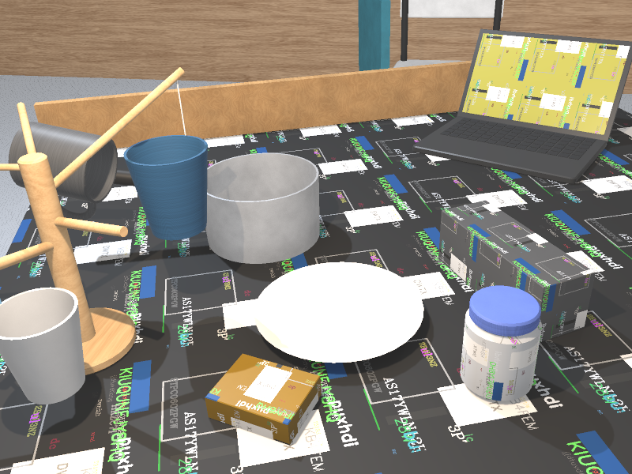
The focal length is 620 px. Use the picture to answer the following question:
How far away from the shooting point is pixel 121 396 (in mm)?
631

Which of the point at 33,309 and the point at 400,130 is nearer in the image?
the point at 33,309

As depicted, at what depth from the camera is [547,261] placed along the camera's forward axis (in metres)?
0.68

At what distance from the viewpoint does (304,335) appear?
698 millimetres

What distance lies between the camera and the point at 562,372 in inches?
24.93

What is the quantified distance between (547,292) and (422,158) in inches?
21.36

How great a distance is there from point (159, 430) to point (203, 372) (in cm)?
8.5

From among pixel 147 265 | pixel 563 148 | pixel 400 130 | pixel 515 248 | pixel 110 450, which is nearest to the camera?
pixel 110 450

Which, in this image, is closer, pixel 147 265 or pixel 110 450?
pixel 110 450

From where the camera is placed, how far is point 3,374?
2.196ft

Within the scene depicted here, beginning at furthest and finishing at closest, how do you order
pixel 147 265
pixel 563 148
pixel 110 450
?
pixel 563 148
pixel 147 265
pixel 110 450

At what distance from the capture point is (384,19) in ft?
8.36

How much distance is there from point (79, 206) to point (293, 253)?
409mm

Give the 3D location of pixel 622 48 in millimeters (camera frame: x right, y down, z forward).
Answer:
(565, -347, 1139)

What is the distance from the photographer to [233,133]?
1.29 metres

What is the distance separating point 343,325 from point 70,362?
0.969 ft

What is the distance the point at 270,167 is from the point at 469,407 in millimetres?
496

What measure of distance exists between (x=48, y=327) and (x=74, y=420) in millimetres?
96

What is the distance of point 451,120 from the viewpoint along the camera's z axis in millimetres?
1283

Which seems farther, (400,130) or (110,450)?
(400,130)

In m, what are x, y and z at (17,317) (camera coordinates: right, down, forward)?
(-0.276, 0.074, 0.573)

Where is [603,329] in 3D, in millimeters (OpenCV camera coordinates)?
(320, 104, 690)

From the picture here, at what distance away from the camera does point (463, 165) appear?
110.6cm
